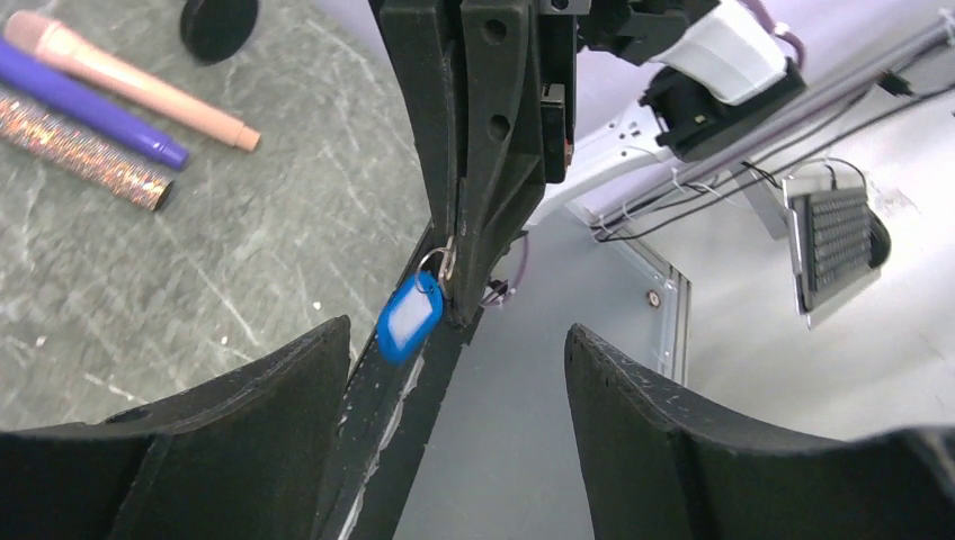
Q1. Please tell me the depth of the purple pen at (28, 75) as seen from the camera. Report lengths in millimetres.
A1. 457 millimetres, roughly.

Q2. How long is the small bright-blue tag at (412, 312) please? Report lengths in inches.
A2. Somewhere around 1.4 inches.

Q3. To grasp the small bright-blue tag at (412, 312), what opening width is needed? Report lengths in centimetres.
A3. 2.0 centimetres, roughly.

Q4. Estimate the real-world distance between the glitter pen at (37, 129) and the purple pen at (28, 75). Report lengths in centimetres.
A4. Somewhere around 6.2 centimetres.

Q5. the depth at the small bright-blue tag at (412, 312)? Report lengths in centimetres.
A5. Somewhere near 19.4 centimetres.

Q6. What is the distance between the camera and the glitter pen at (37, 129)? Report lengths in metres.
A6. That's 0.441 metres.

